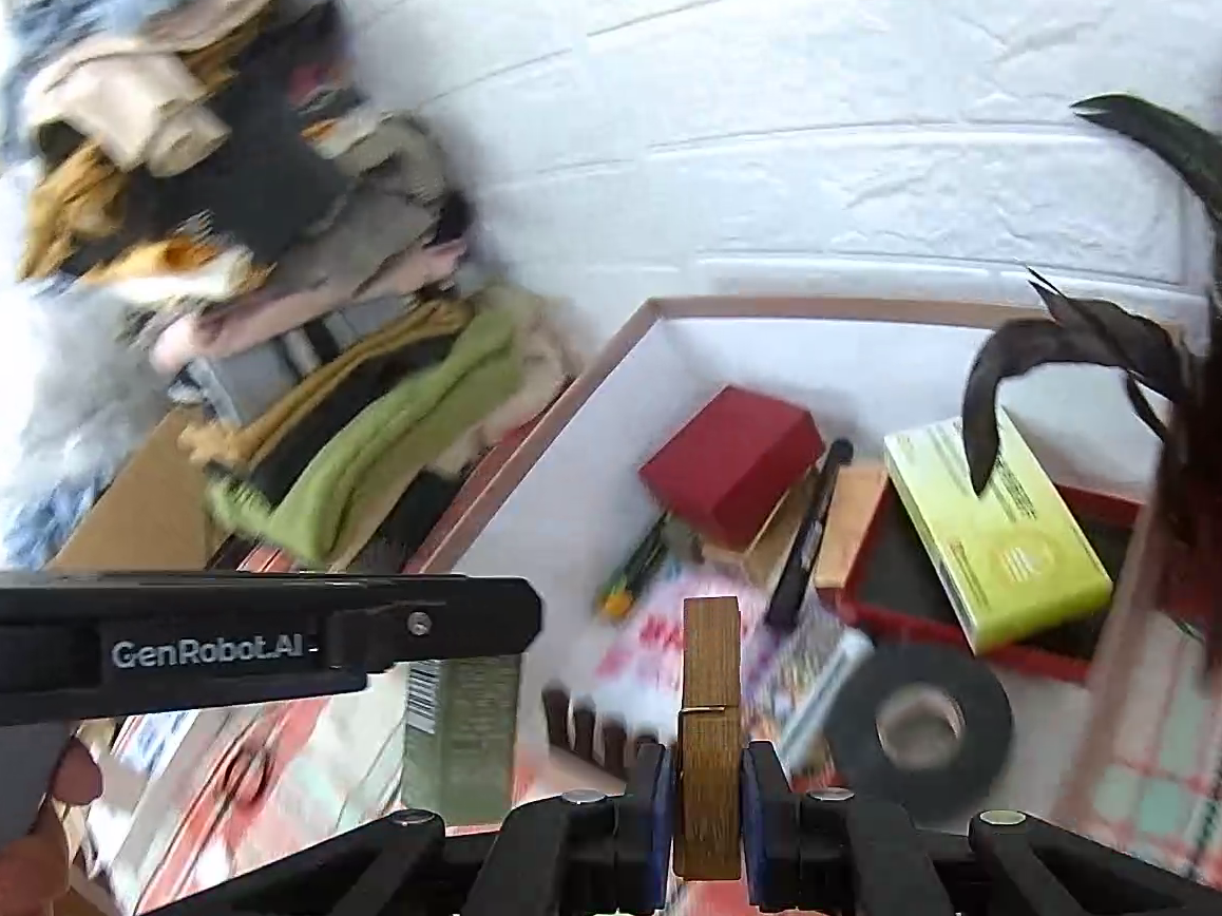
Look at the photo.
nearer the camera? the black tape roll @ (920, 718) or the wooden clothespin @ (708, 735)
The wooden clothespin.

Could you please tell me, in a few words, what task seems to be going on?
Moving a clothespin with a gripper

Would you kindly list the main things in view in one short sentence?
There is a pile of folded clothes, an open box of small items, a roll of dark tape, dark curved leaves and a gripper in front of a white brick-patterned wall.

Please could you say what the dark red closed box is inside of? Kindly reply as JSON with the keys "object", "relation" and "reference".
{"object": "dark red closed box", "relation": "in", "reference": "open white box"}

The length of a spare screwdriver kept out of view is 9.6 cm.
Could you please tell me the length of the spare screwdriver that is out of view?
The spare screwdriver is 9.6 cm long.

What distance separates the container @ (742, 335) from the camera? Round it.
44 cm.

